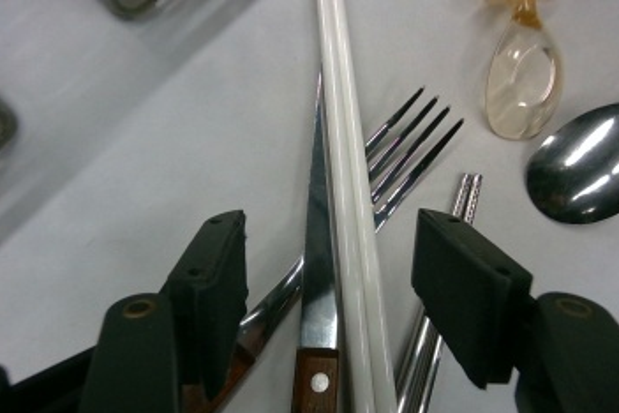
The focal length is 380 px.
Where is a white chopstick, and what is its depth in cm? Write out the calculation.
Position in the image: (372, 392)
Edge pixels: (336, 213), (371, 209)
Apparent size = √((371 − 336)² + (213 − 209)²) = 35 px
True size ≈ 1.3 cm
Depth = focal length × true size ÷ apparent size = 380 × 1.3 ÷ 35 = 14.1 cm
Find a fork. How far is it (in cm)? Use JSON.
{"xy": [265, 318], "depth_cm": 13.0}
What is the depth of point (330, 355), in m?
0.124
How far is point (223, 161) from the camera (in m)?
0.139
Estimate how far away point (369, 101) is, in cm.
14.5
